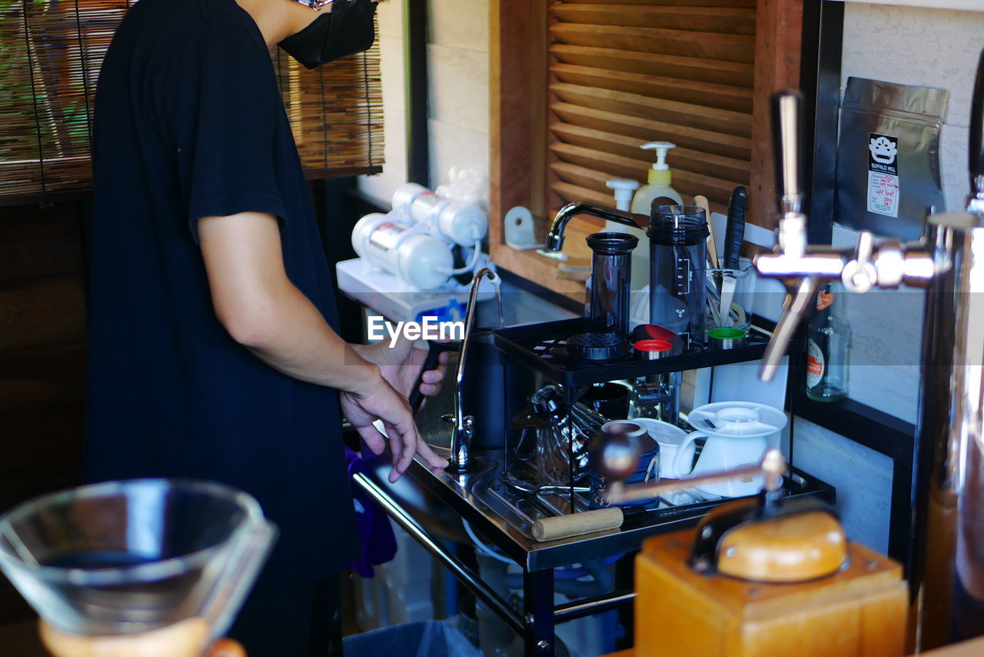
How much is the distance from the glass bottle with white label @ (826, 351) to the purple cloth @ (369, 524)? Give it in centimetres. Reply in plain English. -> Roughly 79 cm.
Is the distance from the camera to the purple cloth @ (369, 524) greater than the distance to the white ceramic pitcher @ (729, 443)? Write 1 for yes and 0 for no. -> 1
In this image, which is closer: the glass bottle with white label @ (826, 351) or pixel (32, 440)? Reply in plain English. -> The glass bottle with white label @ (826, 351), I think.
From where the camera stands, is the soap dispenser bottle @ (646, 203) or pixel (106, 177) closer? Reply in plain English. -> pixel (106, 177)
Find the distance between pixel (696, 58) and the camera. Give it in centimetres. Reply in plain English. -> Maybe 244 cm.
